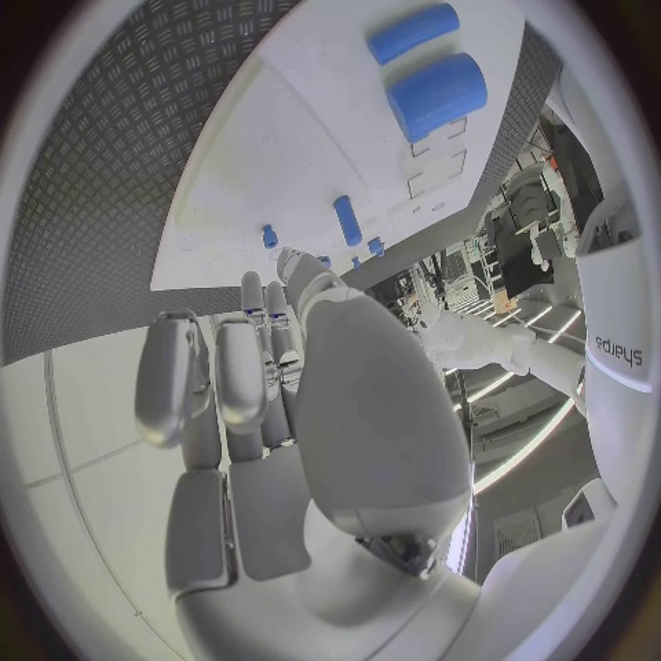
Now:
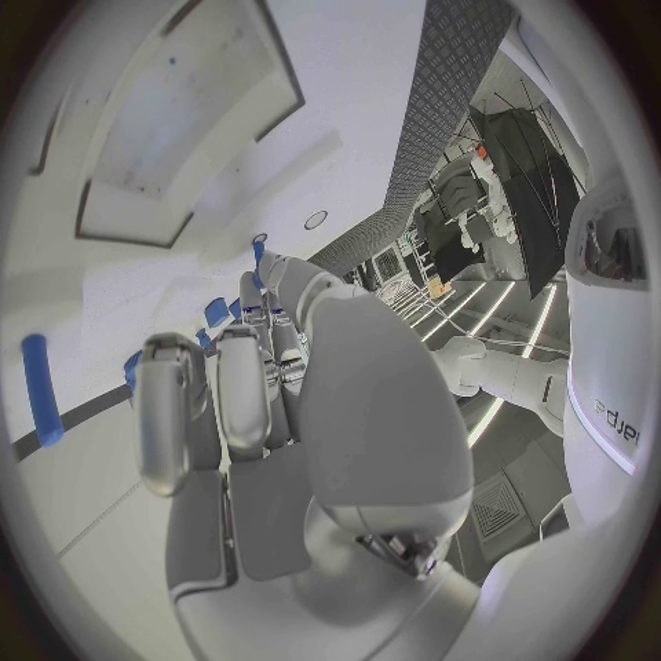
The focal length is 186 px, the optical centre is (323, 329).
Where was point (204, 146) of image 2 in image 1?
[432, 155]
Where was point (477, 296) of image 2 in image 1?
[542, 319]
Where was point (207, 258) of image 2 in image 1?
[392, 199]
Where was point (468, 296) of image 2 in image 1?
[534, 318]
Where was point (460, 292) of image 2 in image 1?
[526, 312]
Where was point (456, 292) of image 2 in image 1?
[522, 311]
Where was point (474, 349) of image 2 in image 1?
[526, 333]
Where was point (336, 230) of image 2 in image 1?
[442, 209]
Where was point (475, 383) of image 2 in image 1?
[524, 363]
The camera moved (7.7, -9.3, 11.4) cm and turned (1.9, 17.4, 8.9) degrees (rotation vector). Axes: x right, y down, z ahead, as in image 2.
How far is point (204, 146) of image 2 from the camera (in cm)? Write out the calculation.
Match in image 1: (432, 155)
Lens distortion: too large to triangulate
Depth by eye ≈ 4.1 cm
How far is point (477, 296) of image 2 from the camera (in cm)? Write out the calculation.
Match in image 1: (542, 319)
Lens distortion: too large to triangulate
Depth by eye ≈ 259.1 cm
